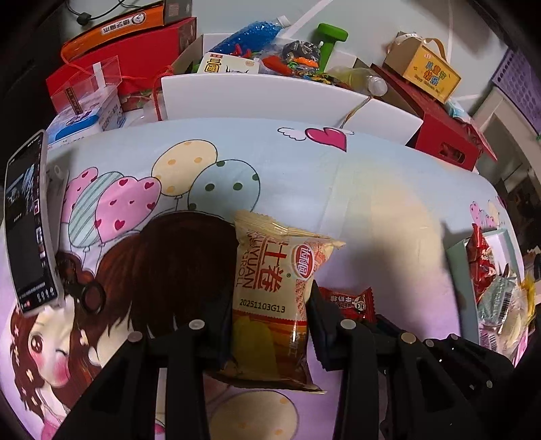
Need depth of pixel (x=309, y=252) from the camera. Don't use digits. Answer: ninety-seven millimetres
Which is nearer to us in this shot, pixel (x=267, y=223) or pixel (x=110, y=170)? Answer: pixel (x=267, y=223)
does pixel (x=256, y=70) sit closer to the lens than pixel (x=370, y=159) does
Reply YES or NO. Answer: NO
